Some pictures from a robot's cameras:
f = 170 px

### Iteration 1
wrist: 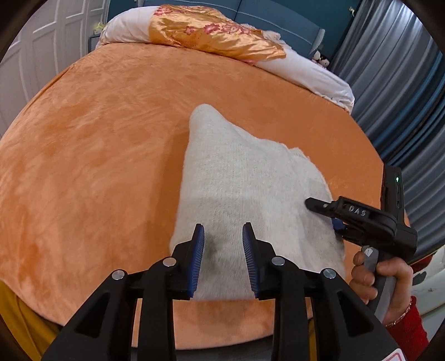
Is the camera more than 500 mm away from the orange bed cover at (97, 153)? no

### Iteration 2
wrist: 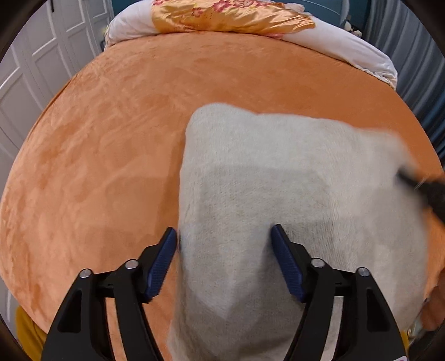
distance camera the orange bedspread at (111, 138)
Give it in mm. 222
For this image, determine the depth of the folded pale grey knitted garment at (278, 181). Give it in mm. 140
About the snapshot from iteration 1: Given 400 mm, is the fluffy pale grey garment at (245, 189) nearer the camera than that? yes
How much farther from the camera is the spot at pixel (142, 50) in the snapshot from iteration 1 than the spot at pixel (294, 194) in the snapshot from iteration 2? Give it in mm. 422
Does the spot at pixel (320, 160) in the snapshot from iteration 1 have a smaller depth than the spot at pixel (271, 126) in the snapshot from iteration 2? no
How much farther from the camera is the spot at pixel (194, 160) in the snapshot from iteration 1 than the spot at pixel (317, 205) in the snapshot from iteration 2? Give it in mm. 79
